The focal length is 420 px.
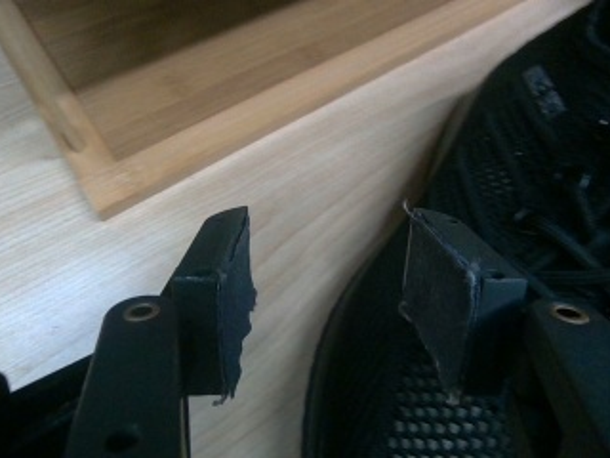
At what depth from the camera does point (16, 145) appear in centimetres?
21.3

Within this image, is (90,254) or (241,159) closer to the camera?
(90,254)

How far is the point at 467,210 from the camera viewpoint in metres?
0.146

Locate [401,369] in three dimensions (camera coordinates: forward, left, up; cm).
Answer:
(13.1, -3.0, -4.4)

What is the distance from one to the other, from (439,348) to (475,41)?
26.4 cm

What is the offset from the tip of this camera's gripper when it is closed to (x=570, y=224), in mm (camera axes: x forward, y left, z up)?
(11, -73, 9)

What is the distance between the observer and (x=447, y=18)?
0.929 ft

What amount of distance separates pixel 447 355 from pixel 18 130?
240mm

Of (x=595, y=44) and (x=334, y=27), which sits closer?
(x=595, y=44)

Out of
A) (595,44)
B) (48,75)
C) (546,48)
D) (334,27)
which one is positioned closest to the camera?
(595,44)

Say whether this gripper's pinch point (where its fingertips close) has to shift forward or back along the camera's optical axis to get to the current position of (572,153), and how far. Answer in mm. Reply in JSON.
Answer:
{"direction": "forward", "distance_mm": 19}

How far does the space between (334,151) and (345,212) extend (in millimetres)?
39

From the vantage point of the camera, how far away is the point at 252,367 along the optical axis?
17.7 centimetres

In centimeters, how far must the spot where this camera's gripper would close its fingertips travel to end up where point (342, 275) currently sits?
8.9

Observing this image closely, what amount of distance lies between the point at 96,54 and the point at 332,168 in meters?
0.154

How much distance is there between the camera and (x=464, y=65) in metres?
0.272

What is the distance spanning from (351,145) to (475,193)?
9.9 cm

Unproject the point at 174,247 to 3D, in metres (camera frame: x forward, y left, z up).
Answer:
(0.198, 0.063, -0.009)

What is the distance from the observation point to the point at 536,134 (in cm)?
14.6

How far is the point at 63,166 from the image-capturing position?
210 millimetres

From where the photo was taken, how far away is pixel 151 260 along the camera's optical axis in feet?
0.637

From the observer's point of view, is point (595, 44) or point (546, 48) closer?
point (595, 44)

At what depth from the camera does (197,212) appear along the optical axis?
20.7 centimetres

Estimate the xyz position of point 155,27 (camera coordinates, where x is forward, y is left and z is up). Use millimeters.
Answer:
(252, 93, 124)

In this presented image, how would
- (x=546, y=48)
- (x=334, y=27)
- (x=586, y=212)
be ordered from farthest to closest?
(x=334, y=27)
(x=546, y=48)
(x=586, y=212)

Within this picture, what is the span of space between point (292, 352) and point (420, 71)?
7.59 inches

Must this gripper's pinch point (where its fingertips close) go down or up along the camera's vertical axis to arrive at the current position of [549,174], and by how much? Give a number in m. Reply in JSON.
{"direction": "up", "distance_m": 0.025}
